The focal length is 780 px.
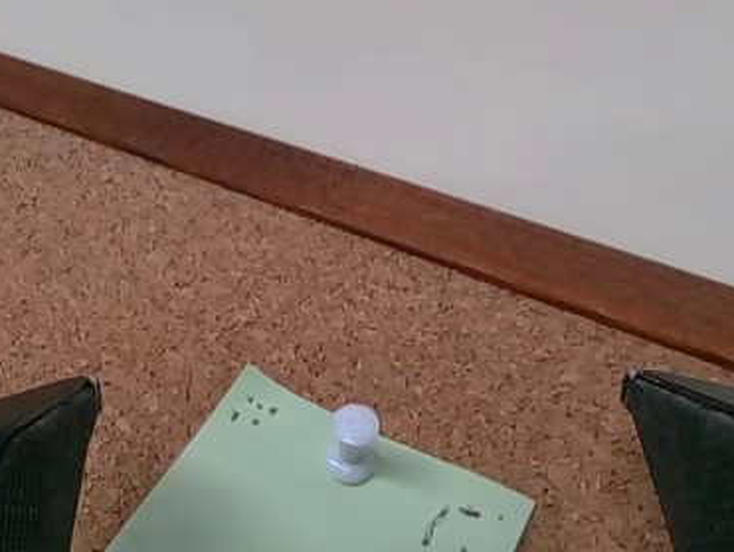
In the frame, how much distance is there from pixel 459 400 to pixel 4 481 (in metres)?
0.08

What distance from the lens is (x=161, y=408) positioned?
0.13 meters

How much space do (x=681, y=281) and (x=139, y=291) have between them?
10.1 cm

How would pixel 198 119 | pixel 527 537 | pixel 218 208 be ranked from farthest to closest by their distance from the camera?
pixel 198 119 > pixel 218 208 > pixel 527 537

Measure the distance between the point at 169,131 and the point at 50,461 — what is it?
118 mm

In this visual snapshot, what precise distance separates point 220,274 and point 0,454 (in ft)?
0.28

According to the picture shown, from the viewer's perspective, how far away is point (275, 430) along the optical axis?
123 millimetres

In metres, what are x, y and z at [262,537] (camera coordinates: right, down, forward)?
(-0.015, 0.038, 0.110)

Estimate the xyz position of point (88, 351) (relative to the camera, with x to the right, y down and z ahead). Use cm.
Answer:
(-5.0, 1.3, 13.4)

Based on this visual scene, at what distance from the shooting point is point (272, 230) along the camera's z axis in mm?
160

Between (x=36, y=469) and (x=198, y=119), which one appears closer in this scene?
(x=36, y=469)

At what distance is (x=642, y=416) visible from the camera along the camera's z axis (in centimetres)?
10.2

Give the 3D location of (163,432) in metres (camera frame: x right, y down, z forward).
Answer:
(-0.033, 0.025, 0.123)

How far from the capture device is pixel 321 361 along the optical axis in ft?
0.44

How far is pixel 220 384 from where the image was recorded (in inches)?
5.13

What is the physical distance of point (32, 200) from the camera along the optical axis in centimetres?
16.4

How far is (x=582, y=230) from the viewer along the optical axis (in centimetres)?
17.4

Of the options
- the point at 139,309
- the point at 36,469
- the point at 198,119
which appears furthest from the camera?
the point at 198,119

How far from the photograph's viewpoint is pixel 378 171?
7.35 inches

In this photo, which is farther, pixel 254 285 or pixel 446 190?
pixel 446 190

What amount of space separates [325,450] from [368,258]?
0.152ft

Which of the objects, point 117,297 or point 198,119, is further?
point 198,119

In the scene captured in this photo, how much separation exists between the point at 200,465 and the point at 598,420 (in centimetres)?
6.4
